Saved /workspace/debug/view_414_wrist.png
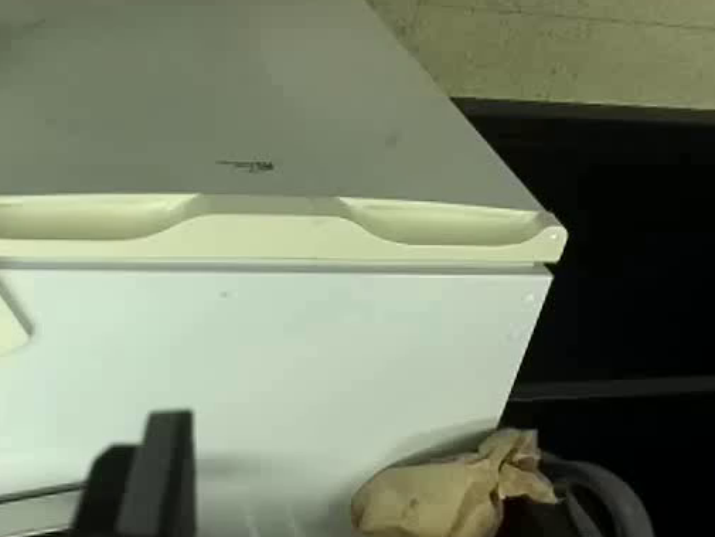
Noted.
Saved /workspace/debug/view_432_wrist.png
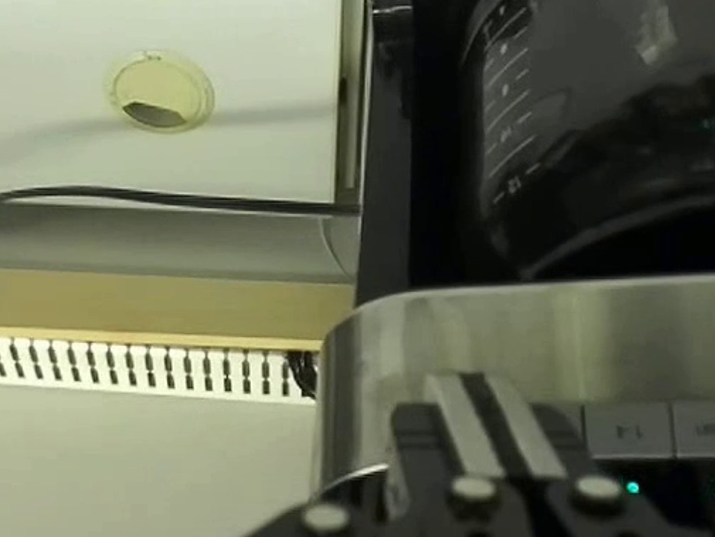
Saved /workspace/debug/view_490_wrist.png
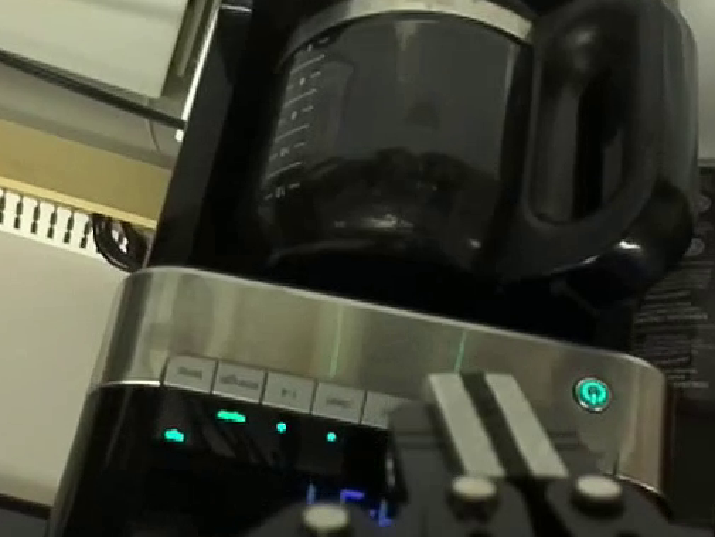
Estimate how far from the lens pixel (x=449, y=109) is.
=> ~0.408 m.
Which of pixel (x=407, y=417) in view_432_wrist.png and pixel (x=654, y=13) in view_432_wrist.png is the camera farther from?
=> Pixel (x=654, y=13) in view_432_wrist.png.
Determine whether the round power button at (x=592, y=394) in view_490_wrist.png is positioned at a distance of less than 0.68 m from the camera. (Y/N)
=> Y.
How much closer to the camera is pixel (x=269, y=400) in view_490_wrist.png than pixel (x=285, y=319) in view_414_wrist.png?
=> 0.467 m.
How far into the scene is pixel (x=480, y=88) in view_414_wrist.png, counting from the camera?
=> ~1.584 m.
